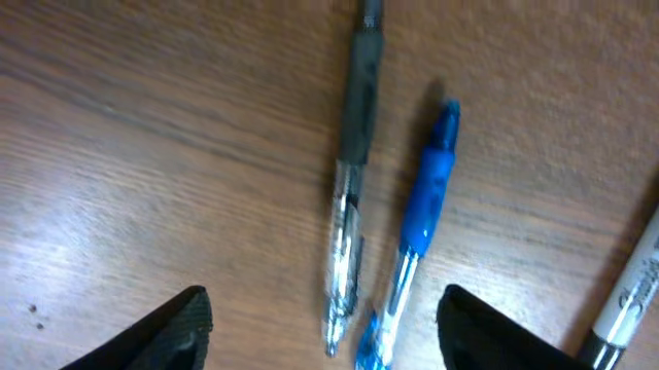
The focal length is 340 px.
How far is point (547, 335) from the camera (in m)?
0.152
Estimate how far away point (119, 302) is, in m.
0.140
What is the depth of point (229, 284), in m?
0.138
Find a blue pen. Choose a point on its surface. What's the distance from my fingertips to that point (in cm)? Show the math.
Where the fingertips would meet: pixel (327, 303), depth ≈ 9.5 cm
Blue pen: pixel (438, 157), depth ≈ 11.3 cm
Ahead = object depth - fingertip depth = 11.3 - 9.5 = 1.8 cm
Right of the fingertips ≈ 3.7 cm
Down from the fingertips ≈ -4.3 cm
Total distance = √(ahead² + right² + down²) = √(1.8² + 3.7² + (-4.3)²) = 6.0 cm
